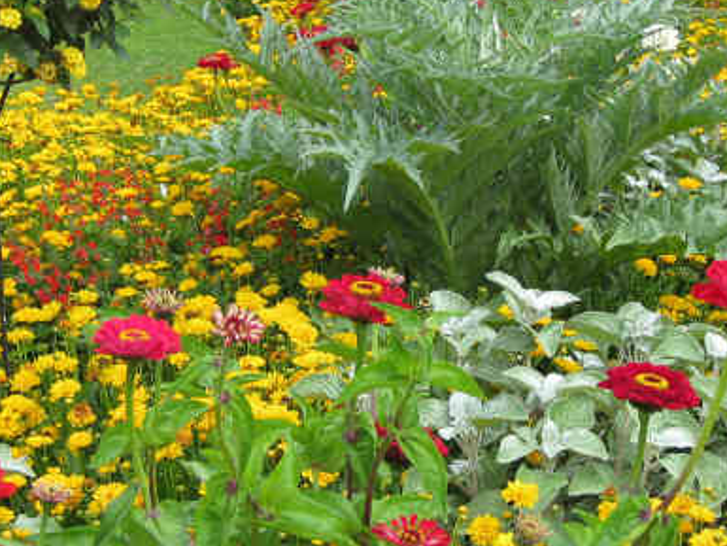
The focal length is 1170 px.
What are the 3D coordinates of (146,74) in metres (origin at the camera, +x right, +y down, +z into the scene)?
(-1.38, -1.27, 7.55)

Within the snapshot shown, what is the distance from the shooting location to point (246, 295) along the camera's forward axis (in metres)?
2.93

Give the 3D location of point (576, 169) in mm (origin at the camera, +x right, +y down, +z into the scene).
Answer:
(681, -331, 3695)

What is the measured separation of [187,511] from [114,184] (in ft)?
9.41

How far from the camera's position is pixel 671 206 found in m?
3.46

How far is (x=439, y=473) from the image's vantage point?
150 cm

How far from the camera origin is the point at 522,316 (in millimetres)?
2985

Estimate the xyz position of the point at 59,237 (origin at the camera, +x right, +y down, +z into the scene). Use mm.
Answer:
(-908, -108, 3564)

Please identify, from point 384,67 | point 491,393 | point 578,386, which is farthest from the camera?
point 384,67

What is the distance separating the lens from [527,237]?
11.0 feet

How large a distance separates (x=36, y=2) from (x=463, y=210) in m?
1.42

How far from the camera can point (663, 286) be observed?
375cm

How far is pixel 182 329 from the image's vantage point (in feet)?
9.27

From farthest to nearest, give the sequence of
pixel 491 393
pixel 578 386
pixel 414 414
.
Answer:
pixel 491 393, pixel 578 386, pixel 414 414

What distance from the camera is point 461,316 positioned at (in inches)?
116

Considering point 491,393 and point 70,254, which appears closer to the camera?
point 491,393

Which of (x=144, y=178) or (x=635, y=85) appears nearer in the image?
(x=635, y=85)

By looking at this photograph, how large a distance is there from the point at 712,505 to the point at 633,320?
0.71 m

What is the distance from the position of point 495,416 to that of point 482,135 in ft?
3.33

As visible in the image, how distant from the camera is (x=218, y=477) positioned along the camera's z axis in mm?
1608

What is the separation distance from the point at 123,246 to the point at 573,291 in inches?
62.4

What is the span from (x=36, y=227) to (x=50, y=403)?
4.27ft
